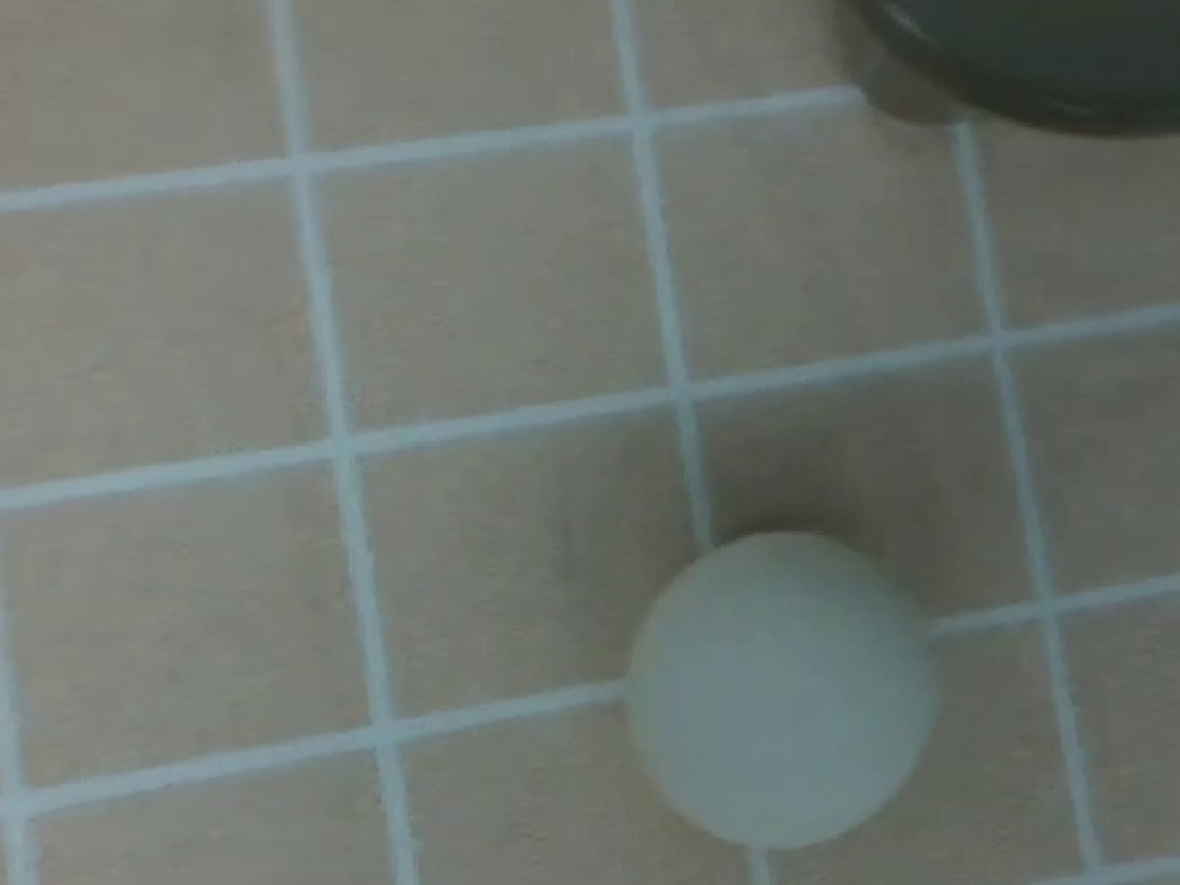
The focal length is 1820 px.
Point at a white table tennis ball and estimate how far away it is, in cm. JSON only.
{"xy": [780, 687], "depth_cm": 23.4}
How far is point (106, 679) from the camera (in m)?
0.242
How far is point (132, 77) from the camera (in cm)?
25.3
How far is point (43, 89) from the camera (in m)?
0.251
